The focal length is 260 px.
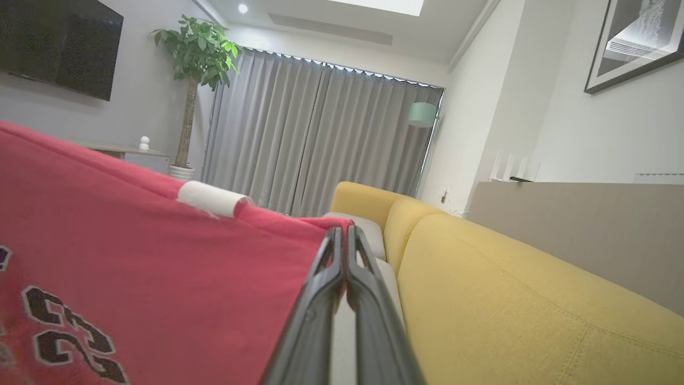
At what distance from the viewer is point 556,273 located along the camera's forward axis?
16.97 inches

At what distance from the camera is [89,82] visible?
1962mm

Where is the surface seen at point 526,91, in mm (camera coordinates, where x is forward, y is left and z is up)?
(1394, -994, 662)

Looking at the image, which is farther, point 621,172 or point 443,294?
point 621,172

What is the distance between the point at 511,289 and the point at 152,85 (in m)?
3.403

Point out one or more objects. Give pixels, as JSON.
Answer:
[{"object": "red jersey", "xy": [160, 267]}]

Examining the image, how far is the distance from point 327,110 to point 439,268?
3.070 meters

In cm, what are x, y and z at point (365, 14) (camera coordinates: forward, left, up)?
(262.3, -23.1, 201.2)

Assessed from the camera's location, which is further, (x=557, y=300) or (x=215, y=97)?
(x=215, y=97)

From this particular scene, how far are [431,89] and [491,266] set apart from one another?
127.98 inches

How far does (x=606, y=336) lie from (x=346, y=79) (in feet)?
11.747

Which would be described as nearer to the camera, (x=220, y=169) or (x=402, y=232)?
(x=402, y=232)

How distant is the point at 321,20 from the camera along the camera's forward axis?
2919mm

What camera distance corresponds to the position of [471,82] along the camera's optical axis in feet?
6.804

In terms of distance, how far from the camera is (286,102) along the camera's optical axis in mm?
3462

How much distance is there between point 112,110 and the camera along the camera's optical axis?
226.1 cm

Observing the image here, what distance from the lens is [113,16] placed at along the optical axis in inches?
78.95

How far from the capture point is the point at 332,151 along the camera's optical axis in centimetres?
344.4
